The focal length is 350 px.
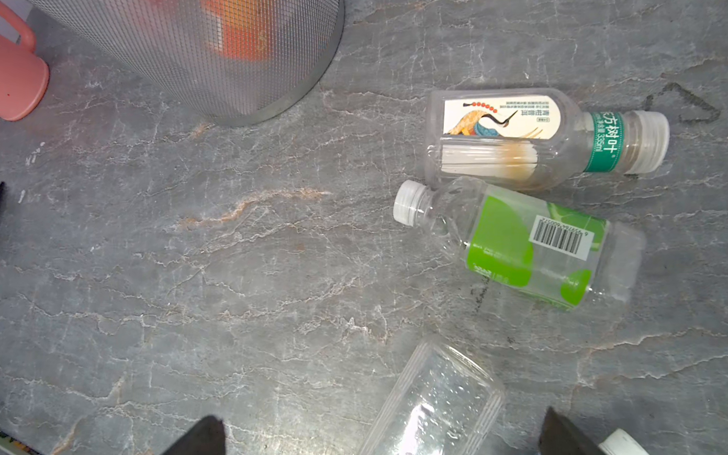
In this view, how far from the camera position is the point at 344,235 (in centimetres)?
32.1

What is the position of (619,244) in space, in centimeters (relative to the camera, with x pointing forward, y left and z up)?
(20.2, -15.2, -0.9)

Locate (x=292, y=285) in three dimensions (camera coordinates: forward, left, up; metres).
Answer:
(0.326, 0.064, -0.049)

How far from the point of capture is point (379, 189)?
0.322 metres

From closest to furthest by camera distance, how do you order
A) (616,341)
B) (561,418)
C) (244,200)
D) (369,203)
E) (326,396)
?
(561,418), (616,341), (326,396), (369,203), (244,200)

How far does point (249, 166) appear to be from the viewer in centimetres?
37.6

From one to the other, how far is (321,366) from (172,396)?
6.03 inches

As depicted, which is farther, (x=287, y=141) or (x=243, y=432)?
(x=287, y=141)

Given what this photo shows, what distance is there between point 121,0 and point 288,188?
0.174 meters

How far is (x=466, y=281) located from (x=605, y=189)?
12.5cm

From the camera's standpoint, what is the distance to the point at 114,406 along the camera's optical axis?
0.355m

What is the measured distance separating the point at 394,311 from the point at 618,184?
0.646ft

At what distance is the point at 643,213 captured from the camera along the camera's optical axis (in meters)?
0.250

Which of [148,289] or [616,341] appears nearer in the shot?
[616,341]

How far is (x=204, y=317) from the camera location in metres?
0.347

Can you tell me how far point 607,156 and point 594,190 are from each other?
37mm

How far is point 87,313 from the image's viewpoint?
0.397m

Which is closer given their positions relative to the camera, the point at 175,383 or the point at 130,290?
the point at 175,383

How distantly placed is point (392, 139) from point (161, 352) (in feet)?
0.968

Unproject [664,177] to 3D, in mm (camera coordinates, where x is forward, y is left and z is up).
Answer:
(251, -224, 35)

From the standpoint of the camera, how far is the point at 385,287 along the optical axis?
298mm

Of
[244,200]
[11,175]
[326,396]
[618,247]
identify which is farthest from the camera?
[11,175]

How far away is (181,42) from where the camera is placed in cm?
27.7
